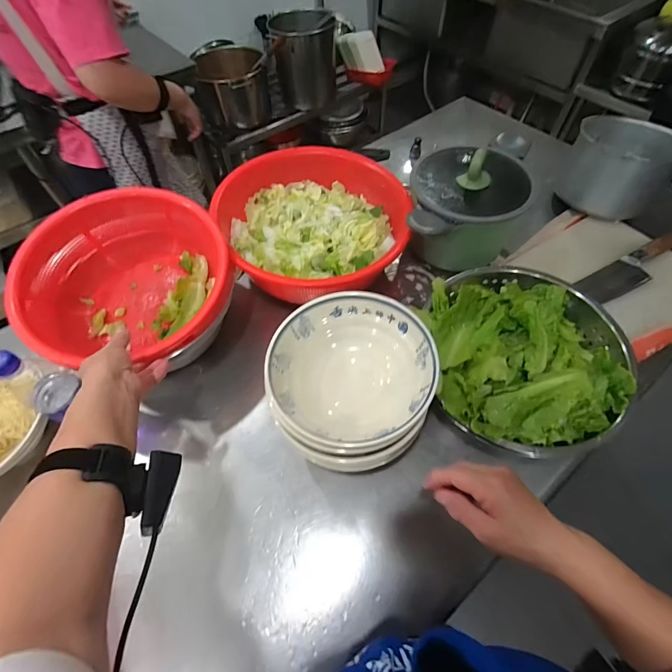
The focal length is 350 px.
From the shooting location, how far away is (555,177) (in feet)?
3.226

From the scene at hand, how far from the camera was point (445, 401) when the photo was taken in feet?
1.575

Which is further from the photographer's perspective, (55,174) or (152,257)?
(55,174)

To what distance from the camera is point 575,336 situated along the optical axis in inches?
22.74

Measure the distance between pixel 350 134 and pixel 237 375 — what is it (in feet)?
7.053

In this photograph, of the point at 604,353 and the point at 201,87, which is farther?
the point at 201,87

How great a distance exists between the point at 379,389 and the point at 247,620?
1.129ft

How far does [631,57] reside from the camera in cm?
153.9

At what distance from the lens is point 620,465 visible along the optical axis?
1603mm

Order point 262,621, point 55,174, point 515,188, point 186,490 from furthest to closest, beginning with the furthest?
point 55,174 > point 515,188 > point 186,490 > point 262,621

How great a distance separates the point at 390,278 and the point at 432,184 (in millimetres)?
199

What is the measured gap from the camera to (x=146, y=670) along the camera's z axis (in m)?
0.434

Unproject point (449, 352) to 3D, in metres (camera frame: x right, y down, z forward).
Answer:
(0.161, 0.023, 0.504)

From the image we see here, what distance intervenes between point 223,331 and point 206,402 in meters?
0.147

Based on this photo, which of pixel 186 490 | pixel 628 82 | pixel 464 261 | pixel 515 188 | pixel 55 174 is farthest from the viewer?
pixel 628 82

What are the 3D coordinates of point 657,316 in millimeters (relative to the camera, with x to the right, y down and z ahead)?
(610, -37, 674)

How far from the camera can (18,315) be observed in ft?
1.737

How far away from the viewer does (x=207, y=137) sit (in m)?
1.834

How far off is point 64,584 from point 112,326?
1.612 feet

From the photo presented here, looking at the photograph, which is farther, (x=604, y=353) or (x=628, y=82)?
(x=628, y=82)

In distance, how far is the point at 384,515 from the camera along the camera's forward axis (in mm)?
507

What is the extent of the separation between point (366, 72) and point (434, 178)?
70.14 inches

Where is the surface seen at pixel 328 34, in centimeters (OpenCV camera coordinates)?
(-3.6, -143.1, 168.4)
